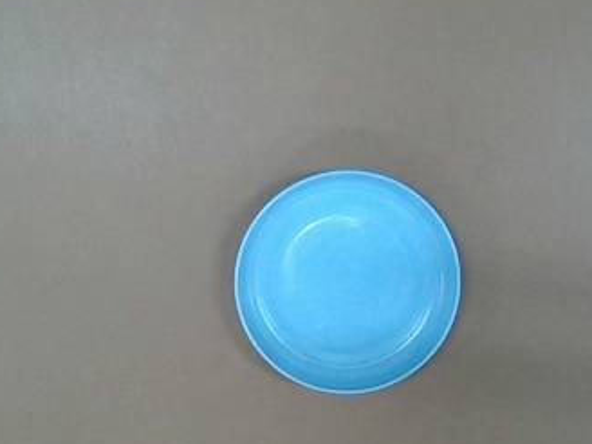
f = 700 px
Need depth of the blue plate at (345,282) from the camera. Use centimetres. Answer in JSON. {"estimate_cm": 63.8}
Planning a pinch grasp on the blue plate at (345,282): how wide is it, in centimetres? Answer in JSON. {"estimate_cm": 20.0}
